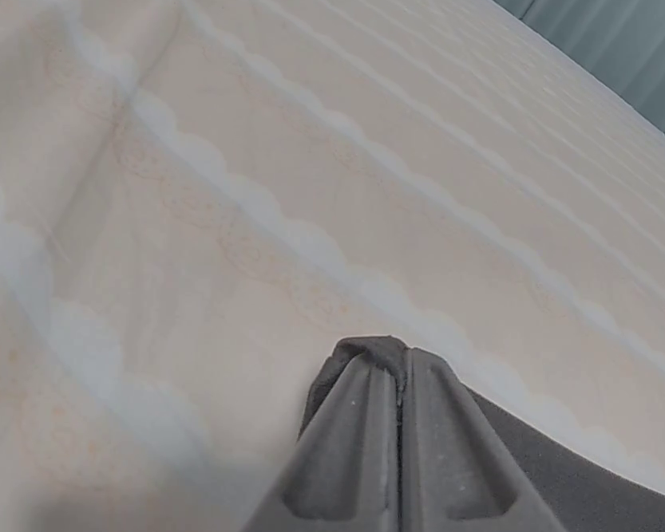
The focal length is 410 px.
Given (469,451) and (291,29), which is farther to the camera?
(291,29)

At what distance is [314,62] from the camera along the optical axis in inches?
9.62

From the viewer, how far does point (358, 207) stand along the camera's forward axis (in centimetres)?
18.2

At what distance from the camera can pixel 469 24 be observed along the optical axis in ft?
1.76

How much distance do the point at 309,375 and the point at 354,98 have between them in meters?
0.17

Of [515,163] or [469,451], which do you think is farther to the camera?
[515,163]

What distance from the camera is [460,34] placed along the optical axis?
0.46 m

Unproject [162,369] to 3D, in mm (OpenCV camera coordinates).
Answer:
(-45, 29, 113)

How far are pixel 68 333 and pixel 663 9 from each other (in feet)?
4.74

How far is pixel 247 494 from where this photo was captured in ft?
0.34

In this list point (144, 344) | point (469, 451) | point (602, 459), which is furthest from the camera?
point (602, 459)

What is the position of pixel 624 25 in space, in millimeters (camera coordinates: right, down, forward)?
(869, -674, 901)

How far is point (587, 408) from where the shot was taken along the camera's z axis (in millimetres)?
161

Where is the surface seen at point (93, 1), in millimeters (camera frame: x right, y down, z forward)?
(-139, -134, 185)

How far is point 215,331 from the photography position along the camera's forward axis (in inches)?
4.92

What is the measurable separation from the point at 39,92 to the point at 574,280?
277 millimetres

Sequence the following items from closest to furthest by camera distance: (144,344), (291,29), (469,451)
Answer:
(469,451)
(144,344)
(291,29)

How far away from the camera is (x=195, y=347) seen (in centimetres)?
12.0

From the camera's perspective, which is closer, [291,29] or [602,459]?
[602,459]

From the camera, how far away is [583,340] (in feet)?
0.61

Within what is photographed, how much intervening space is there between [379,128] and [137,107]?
0.13m

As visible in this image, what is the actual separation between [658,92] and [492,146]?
3.854 feet

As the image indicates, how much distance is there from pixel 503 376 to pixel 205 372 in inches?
4.23
